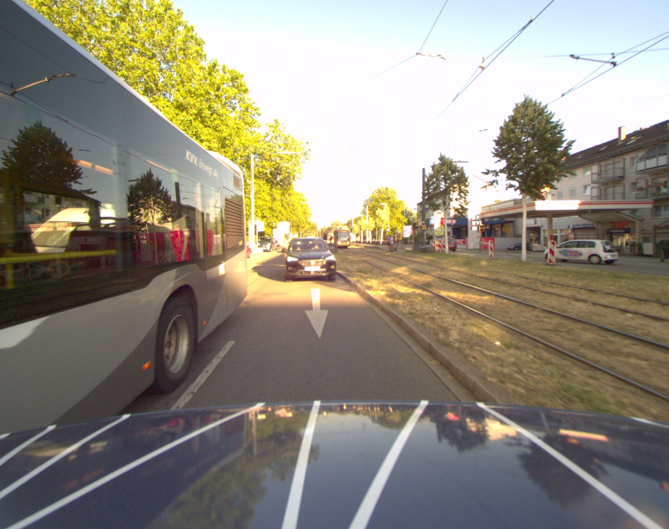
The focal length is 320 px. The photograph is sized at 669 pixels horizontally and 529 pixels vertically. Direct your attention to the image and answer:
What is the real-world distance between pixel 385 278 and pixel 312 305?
18.0ft

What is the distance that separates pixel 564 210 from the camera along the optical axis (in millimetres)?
34622

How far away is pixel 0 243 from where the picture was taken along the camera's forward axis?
3623mm

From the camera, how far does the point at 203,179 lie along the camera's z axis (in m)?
4.09

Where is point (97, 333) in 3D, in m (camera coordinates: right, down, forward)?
(-1.61, 0.47, 2.10)

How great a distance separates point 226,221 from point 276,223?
64.2 m

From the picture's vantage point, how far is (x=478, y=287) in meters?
11.0

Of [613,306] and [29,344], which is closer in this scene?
[29,344]

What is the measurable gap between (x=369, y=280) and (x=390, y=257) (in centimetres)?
1551

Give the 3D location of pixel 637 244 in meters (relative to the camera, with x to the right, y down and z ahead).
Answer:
(33.33, -2.36, 36.98)

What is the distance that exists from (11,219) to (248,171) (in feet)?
114

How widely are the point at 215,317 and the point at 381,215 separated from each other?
4897 cm

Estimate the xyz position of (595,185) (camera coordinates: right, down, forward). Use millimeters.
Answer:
(33762, -10333, 42576)

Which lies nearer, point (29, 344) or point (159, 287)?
point (29, 344)

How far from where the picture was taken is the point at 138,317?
104 inches

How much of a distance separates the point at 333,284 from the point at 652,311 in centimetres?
828

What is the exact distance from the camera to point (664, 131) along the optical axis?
36265 millimetres

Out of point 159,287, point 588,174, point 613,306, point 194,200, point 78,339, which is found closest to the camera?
point 78,339

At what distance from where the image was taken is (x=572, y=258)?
67.1 ft

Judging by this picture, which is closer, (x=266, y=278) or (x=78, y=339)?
(x=78, y=339)

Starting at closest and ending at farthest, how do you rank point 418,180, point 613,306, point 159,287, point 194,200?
1. point 159,287
2. point 194,200
3. point 613,306
4. point 418,180

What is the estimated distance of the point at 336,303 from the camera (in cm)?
844

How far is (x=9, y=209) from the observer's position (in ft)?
12.3
